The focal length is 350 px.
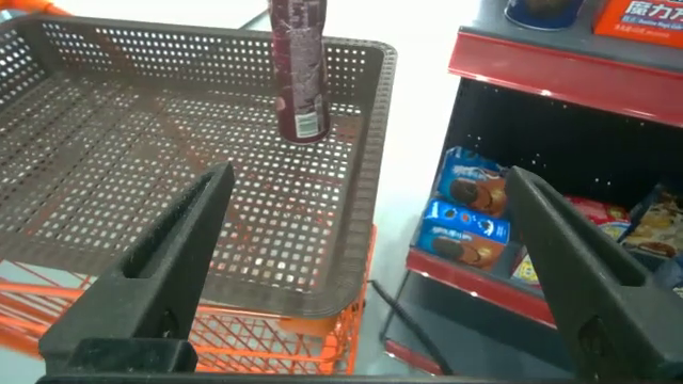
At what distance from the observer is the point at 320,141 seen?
16.53 inches

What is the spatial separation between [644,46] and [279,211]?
374 mm

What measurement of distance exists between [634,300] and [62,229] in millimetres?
426

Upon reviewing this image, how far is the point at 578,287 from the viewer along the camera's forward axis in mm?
88

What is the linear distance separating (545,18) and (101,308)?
1.331ft

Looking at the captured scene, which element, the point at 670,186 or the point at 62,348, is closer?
the point at 62,348

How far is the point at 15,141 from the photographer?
1.369 feet

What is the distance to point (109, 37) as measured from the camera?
1.564ft

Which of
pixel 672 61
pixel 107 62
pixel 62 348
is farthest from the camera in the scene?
pixel 107 62

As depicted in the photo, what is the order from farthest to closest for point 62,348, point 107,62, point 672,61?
point 107,62 > point 672,61 > point 62,348

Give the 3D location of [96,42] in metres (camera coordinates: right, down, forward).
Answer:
(-0.344, -0.218, 0.483)

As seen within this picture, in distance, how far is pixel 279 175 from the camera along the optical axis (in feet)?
1.25

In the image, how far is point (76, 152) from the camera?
0.41 metres

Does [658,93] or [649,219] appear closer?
[658,93]

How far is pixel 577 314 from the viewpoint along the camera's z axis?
8.8cm

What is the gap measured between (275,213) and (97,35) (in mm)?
386

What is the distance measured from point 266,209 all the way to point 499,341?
901 millimetres

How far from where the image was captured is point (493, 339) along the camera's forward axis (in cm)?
97.4

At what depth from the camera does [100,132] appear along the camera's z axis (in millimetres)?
428

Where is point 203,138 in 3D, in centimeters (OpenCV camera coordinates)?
(-16.8, -7.2, 42.4)

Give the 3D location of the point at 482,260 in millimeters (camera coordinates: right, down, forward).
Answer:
(246, 111, 603)

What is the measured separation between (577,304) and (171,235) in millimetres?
108
